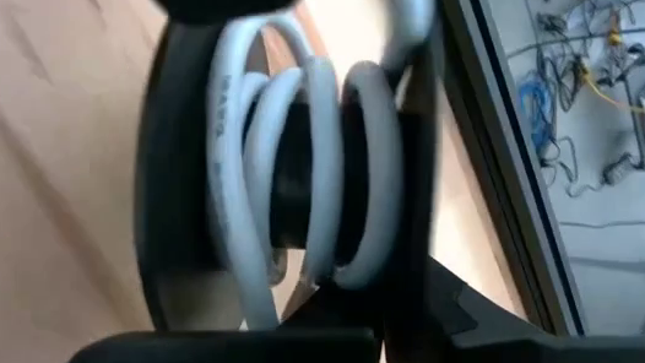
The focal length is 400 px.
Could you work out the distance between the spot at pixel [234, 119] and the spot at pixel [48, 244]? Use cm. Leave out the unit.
5.3
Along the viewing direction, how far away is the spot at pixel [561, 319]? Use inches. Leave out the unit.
7.4
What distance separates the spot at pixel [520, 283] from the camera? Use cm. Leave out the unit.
19.2
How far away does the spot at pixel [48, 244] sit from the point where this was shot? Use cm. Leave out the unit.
9.1
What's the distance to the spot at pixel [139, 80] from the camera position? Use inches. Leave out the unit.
4.0
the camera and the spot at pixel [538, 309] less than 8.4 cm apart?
No
